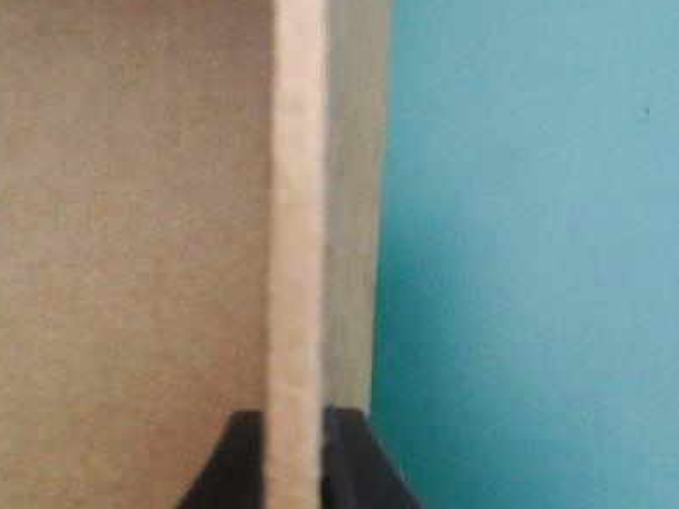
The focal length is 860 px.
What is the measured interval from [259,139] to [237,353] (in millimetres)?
45

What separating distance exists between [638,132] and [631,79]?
0.021 metres

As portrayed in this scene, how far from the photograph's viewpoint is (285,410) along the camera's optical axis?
83 millimetres

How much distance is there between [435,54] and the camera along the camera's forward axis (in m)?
0.342

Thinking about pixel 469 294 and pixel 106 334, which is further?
pixel 469 294

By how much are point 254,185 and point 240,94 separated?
0.018 m

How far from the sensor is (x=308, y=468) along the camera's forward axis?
0.281 ft

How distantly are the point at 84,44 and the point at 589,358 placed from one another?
0.680 feet

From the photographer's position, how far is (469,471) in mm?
305

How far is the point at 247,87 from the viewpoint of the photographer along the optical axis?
6.79 inches

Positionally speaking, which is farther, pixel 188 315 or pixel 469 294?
pixel 469 294

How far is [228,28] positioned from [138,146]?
3.0 centimetres

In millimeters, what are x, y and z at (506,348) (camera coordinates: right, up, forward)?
(59, -33, 312)

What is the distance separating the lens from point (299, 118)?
0.245ft

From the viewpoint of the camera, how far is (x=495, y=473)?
30.3 cm

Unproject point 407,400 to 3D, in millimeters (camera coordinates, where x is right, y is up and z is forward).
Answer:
(24, -53, 314)

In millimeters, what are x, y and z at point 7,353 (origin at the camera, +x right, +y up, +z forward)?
(-71, -21, 181)

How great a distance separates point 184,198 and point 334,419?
7.6 cm

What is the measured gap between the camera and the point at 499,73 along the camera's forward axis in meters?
0.336

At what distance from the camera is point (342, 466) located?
0.331ft

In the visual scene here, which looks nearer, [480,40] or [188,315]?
[188,315]
